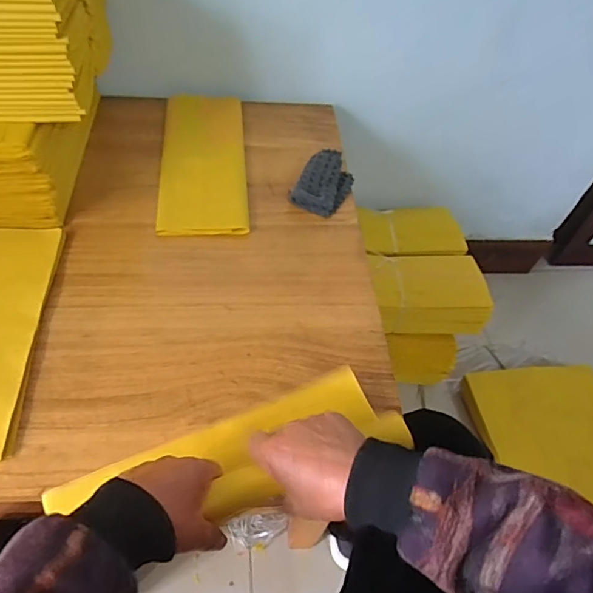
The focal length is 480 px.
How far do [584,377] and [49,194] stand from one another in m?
1.048

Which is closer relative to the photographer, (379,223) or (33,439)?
(33,439)

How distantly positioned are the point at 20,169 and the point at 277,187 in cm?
33.1

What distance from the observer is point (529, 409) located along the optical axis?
3.269 ft

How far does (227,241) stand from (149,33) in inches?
14.91

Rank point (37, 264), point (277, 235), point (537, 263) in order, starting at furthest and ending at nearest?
point (537, 263), point (277, 235), point (37, 264)

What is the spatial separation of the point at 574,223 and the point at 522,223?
5.49 inches

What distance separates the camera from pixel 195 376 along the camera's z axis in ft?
1.647

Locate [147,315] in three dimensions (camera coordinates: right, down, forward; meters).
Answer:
(-0.173, 0.023, 0.545)

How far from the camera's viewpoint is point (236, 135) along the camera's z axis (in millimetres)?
759

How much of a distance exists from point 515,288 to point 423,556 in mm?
1114

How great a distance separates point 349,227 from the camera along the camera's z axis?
66.5cm

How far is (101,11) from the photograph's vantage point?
658 mm

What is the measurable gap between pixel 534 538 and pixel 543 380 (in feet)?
2.704

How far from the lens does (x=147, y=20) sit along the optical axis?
2.418 ft

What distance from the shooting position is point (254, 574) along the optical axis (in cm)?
78.1

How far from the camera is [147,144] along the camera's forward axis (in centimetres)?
73.2

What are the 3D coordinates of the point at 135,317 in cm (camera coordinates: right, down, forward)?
(-18.6, 2.4, 54.2)

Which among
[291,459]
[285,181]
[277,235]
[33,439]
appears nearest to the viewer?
[291,459]

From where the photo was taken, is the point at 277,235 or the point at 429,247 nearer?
the point at 277,235

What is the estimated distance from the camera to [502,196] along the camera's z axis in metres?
1.143

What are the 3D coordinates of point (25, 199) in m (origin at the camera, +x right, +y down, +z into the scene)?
(-0.333, -0.119, 0.576)
